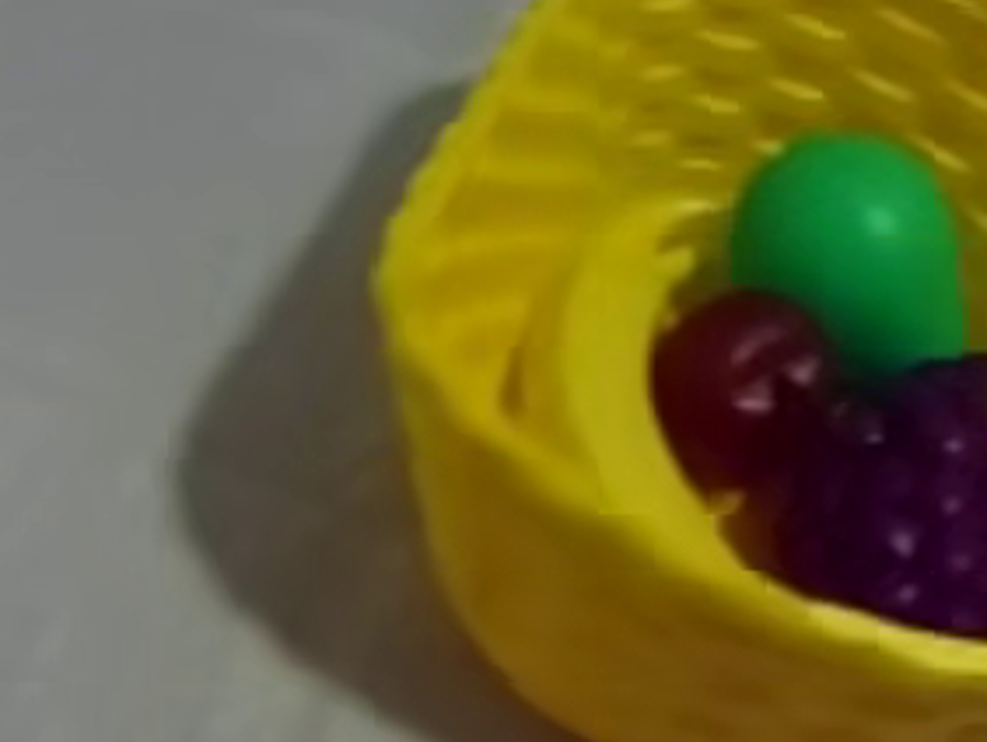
open gripper how much for the pear (m)?
0.066
What's the camera's distance to the banana (m)?
0.353
